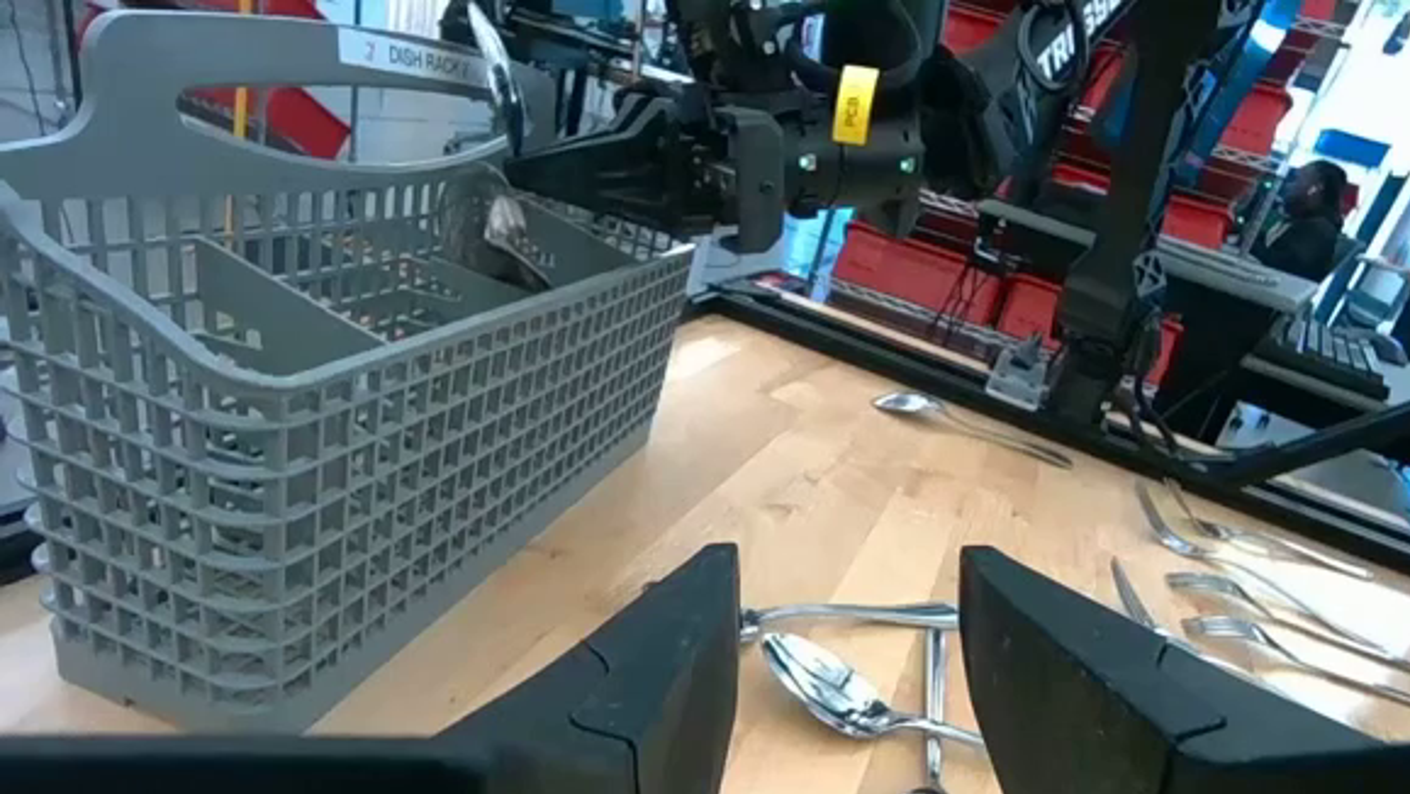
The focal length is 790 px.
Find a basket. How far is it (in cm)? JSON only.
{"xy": [322, 415], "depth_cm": 21.8}
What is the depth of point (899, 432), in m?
0.646
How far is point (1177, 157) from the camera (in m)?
0.604
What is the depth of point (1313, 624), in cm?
53.3
